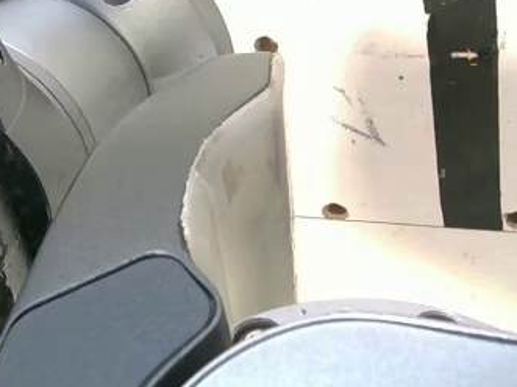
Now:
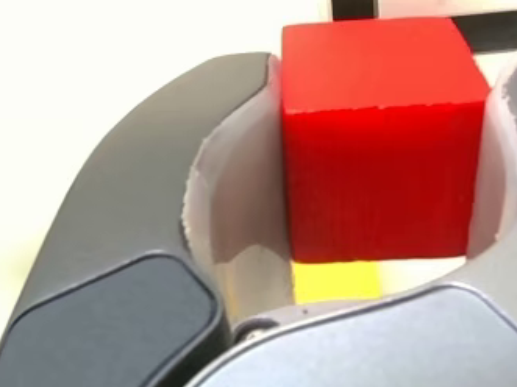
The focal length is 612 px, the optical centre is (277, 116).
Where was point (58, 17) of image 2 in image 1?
out of view
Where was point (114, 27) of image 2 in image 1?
out of view
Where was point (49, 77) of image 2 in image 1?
out of view
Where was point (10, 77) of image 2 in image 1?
out of view
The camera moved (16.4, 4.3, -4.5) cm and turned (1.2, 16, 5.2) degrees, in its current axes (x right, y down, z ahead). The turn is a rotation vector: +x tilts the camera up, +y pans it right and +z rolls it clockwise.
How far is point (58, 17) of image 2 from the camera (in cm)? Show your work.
In image 1: out of view, so can't triangulate
Depth by eye ≈ 24.7 cm
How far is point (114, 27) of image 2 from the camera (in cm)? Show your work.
In image 1: out of view, so can't triangulate
Depth by eye ≈ 24.8 cm
